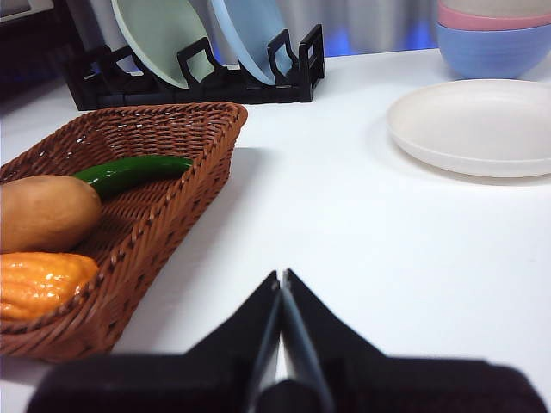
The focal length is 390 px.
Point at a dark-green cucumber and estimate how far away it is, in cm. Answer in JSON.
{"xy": [114, 176], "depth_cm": 36.2}
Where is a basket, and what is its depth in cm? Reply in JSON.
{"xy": [146, 221], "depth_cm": 24.7}
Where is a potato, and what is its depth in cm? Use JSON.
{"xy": [50, 211], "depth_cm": 27.2}
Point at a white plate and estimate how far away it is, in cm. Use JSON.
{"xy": [480, 126], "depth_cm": 41.8}
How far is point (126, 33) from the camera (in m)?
0.544
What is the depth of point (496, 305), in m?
0.237
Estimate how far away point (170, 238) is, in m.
0.305
